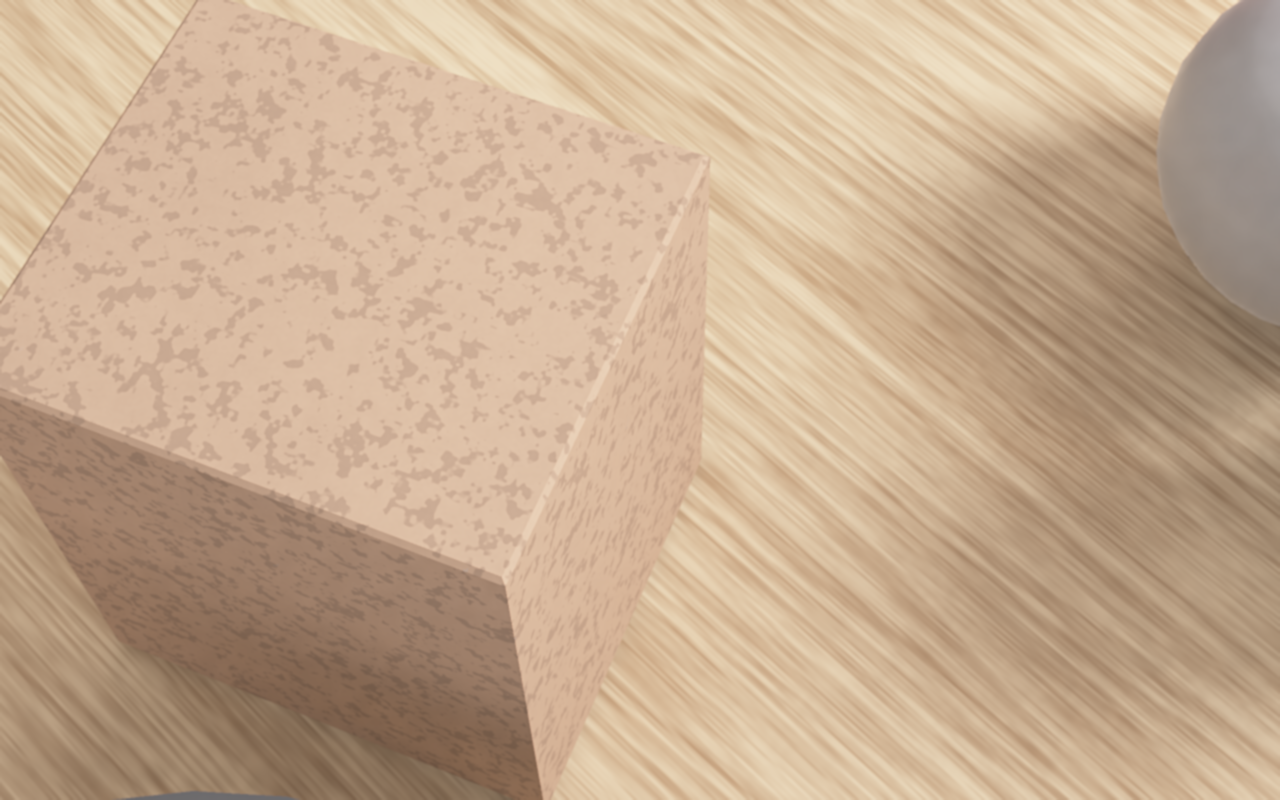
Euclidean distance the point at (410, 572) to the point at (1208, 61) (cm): 18
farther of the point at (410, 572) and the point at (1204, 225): point at (1204, 225)
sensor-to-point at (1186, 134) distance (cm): 35
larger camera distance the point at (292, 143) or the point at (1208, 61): point at (1208, 61)
